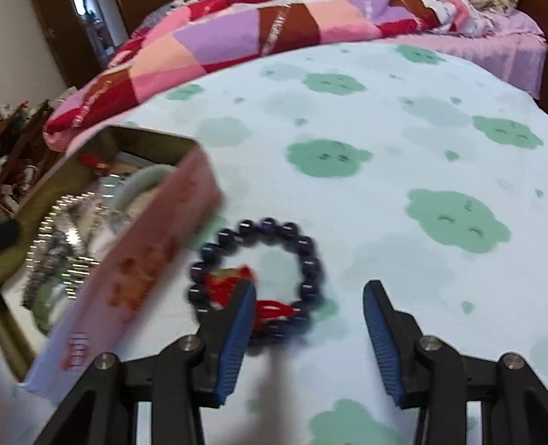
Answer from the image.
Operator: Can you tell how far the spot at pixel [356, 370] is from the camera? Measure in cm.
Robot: approximately 12.3 cm
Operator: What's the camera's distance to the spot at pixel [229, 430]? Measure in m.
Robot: approximately 0.115 m
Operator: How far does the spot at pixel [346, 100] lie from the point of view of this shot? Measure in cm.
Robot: approximately 25.8 cm
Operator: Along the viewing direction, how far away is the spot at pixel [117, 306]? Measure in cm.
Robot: approximately 15.0 cm
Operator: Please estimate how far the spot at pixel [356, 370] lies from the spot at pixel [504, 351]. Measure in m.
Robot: approximately 0.078 m
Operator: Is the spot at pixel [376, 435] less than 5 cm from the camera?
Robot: no
